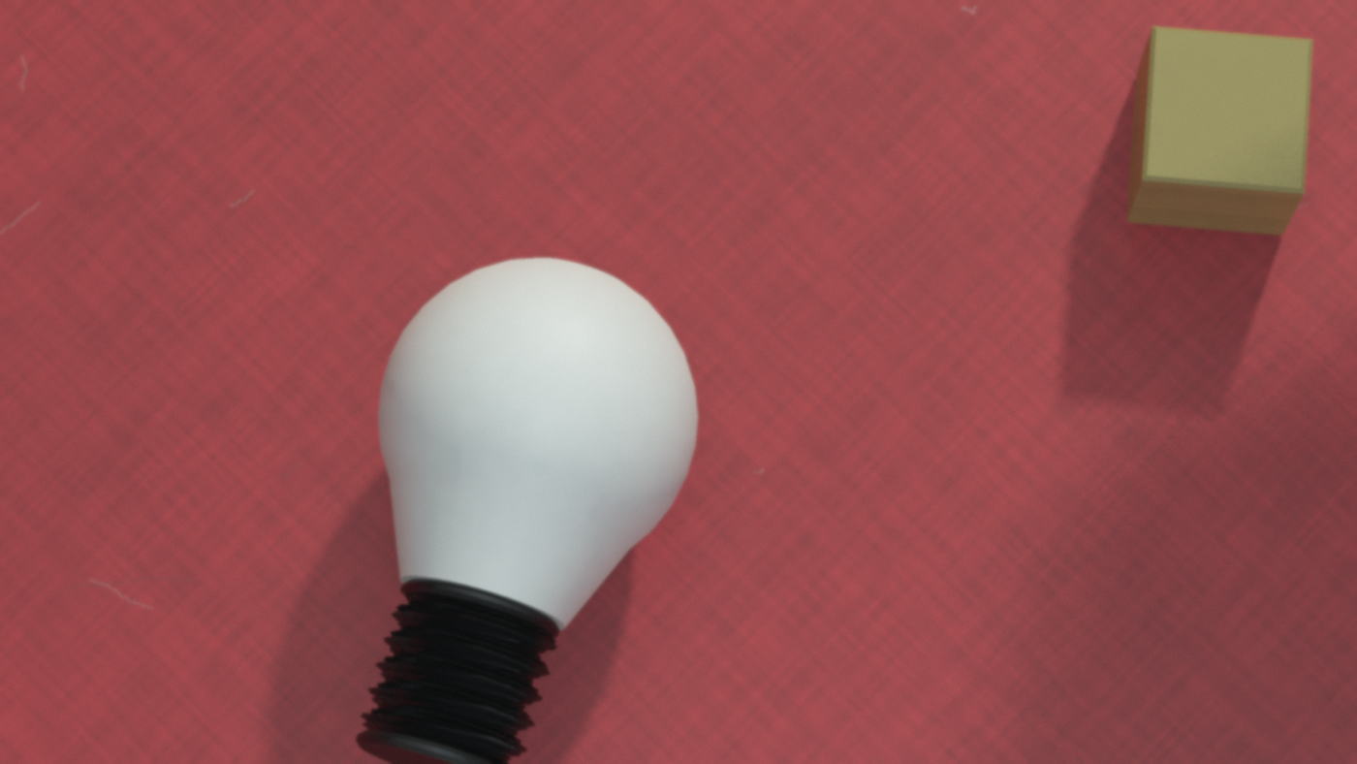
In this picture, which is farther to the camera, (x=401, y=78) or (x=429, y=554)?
(x=401, y=78)

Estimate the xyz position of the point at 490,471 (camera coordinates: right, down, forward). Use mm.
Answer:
(-28, 13, 625)

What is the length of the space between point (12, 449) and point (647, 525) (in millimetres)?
106

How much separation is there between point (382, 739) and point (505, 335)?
0.205ft

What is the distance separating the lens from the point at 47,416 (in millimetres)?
672

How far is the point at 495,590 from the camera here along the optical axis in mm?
628

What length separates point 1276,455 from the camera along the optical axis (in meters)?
0.670

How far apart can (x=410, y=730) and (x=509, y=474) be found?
4.1 cm

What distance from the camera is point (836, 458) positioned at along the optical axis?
67.0 cm

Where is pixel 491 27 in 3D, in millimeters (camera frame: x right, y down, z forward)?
(-30, -58, 687)

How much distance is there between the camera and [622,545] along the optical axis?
0.638m

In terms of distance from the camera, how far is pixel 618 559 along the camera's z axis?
64.2 cm

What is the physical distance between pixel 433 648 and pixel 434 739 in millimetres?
14

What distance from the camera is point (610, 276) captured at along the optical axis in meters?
0.644

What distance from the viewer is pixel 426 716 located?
2.061 ft

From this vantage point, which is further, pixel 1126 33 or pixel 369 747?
pixel 1126 33
